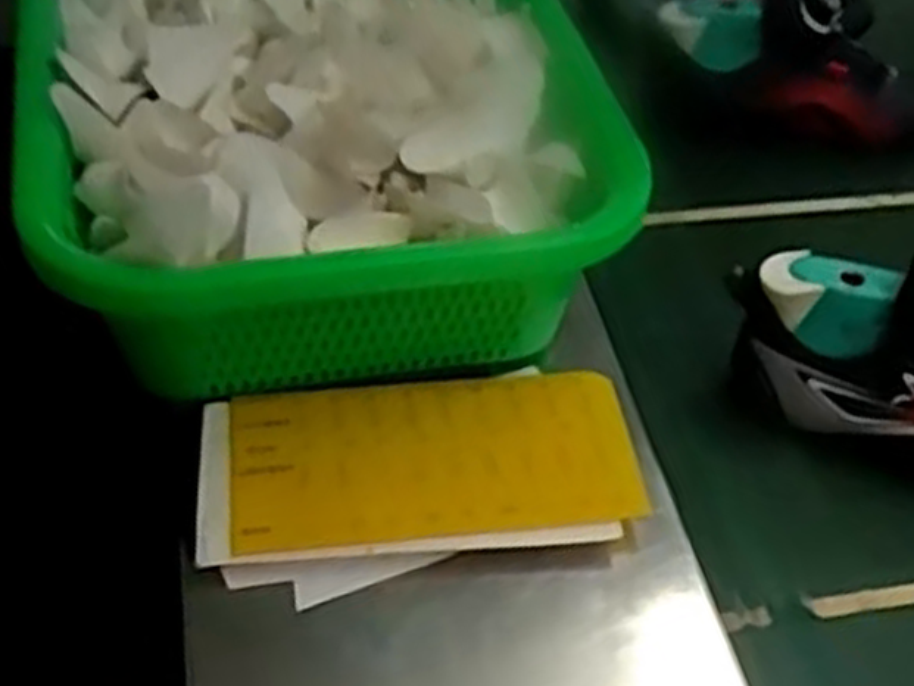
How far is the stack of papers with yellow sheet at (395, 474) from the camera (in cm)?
57.1
